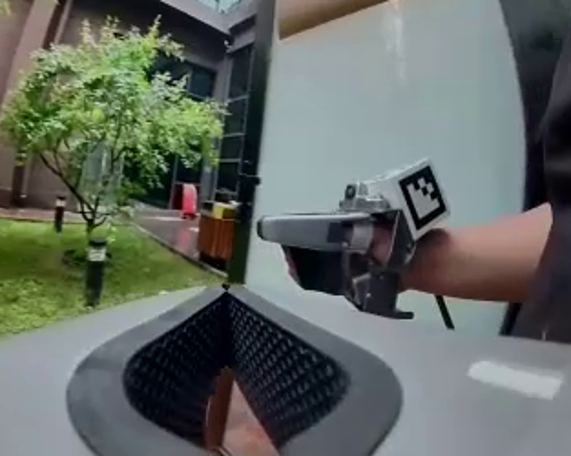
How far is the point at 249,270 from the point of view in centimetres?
84.2

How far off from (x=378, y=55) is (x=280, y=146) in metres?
0.354

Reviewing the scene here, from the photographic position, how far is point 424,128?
21.21 inches

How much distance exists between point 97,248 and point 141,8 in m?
6.972

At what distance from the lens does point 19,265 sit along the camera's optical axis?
1960mm

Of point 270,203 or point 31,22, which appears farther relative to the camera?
point 31,22

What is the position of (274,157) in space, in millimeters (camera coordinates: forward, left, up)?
(777, 28, 200)

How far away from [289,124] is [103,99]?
226.5 centimetres

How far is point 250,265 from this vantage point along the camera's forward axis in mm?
840

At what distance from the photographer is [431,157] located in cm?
53.7

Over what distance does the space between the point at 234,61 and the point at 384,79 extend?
8.115 m

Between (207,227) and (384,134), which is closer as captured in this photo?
(384,134)

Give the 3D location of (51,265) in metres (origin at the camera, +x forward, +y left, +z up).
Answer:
(2.233, 2.317, -0.518)

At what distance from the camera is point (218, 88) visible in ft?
23.779

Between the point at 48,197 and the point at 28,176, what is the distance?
638mm

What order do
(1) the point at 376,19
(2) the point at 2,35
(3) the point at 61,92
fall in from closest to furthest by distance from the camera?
(1) the point at 376,19, (3) the point at 61,92, (2) the point at 2,35

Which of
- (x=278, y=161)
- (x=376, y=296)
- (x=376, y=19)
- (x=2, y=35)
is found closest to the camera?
(x=376, y=296)

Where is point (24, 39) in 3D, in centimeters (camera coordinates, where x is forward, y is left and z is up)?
(302.2, 512.0, 356.1)

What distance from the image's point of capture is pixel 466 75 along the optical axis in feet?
1.552

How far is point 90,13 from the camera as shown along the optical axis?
403.6 cm

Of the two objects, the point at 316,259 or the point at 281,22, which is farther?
the point at 281,22

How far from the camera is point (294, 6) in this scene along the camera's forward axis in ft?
2.222

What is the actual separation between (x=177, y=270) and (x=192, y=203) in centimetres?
433.0
